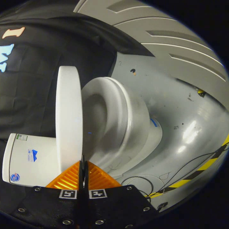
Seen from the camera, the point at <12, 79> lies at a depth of 61 cm.
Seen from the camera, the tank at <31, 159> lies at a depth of 33 cm.
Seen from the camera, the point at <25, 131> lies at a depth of 88 cm.
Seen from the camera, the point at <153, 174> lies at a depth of 44 cm.
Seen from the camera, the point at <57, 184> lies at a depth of 7 cm.
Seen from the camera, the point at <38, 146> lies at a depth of 41 cm.
